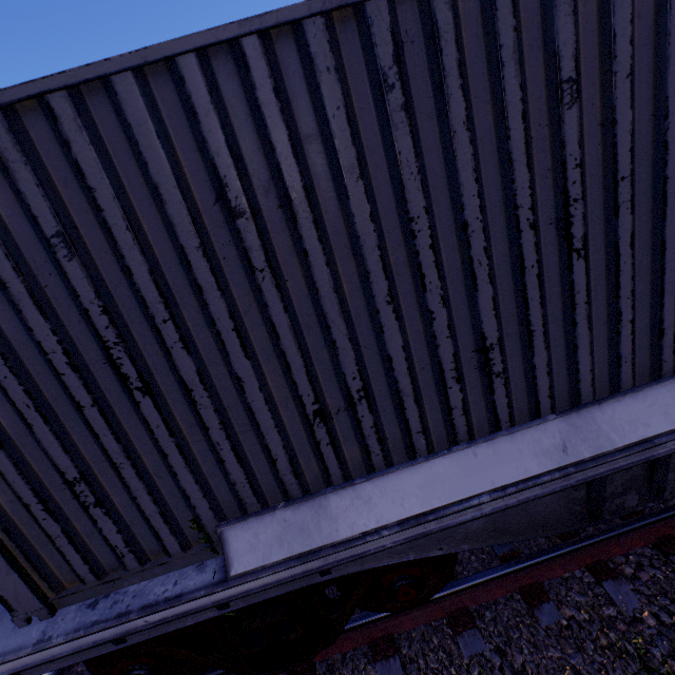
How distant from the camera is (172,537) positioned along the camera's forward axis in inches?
83.2

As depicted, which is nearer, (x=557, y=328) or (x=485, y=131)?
(x=485, y=131)

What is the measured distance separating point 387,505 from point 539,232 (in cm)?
181

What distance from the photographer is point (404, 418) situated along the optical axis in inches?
81.1

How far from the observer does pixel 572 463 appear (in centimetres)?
207

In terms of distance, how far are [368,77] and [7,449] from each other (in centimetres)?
265

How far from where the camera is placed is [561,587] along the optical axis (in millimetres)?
2740

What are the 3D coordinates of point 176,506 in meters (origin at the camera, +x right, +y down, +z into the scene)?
(-1.00, 1.05, 2.09)

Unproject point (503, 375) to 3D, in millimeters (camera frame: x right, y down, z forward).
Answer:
(1011, 234, 2055)

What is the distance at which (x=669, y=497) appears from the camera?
2.42 m

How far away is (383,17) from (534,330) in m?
1.73

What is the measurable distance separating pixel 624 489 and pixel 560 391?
92cm

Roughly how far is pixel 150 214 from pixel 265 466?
1526 millimetres

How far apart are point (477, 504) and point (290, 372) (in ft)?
4.53

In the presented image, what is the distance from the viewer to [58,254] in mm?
1577

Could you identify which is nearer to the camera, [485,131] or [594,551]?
[485,131]

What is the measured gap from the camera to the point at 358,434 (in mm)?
2070

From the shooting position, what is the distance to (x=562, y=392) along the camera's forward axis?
218 cm

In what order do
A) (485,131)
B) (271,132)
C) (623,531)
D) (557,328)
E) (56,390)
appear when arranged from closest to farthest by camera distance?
(271,132)
(485,131)
(56,390)
(557,328)
(623,531)

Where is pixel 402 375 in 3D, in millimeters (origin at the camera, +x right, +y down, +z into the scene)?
(379, 225, 1974)

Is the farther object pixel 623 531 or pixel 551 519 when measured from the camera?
pixel 623 531

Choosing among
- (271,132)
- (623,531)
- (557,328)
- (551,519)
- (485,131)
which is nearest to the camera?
(271,132)

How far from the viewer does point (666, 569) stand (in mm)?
2670
